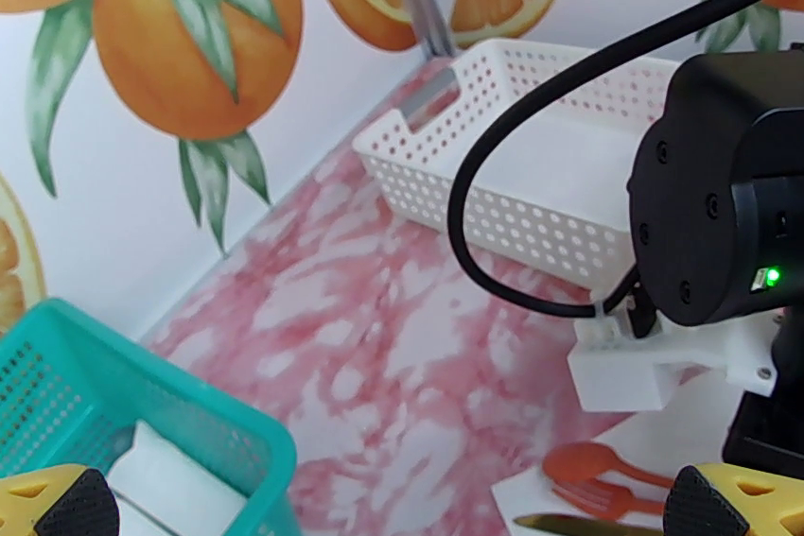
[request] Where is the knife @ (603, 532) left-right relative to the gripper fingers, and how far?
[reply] Close to 13.0 centimetres to the right.
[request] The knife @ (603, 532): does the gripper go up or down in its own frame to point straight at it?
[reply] Move down.
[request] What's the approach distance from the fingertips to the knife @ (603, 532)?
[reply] Close to 11.9 centimetres.
